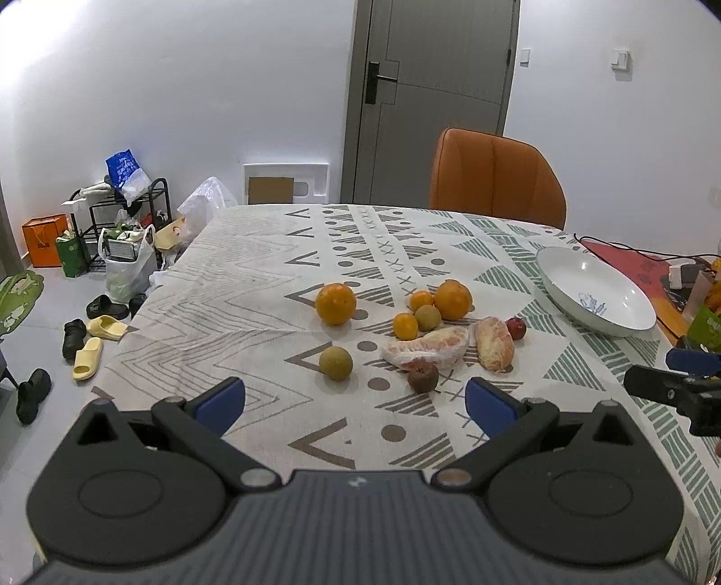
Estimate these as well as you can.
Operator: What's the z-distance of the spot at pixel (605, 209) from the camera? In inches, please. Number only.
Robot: 38.5
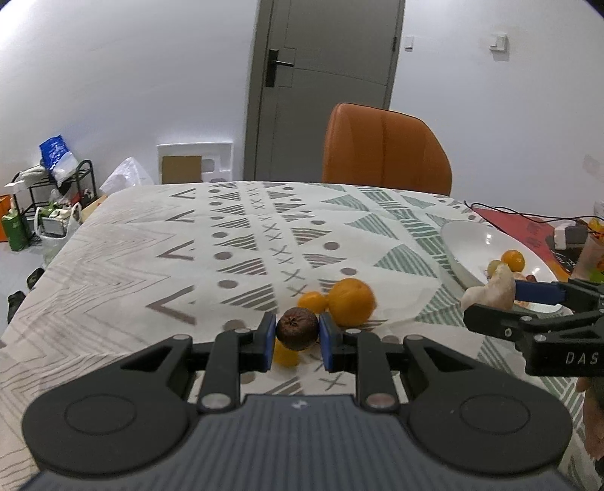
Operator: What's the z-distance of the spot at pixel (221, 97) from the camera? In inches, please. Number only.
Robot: 54.8
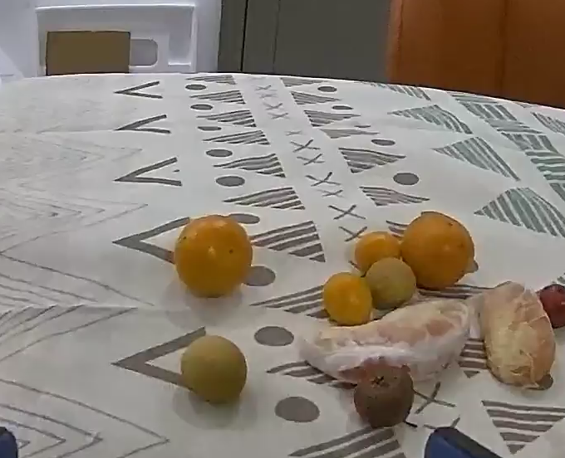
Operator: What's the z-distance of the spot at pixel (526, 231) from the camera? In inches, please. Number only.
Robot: 16.0
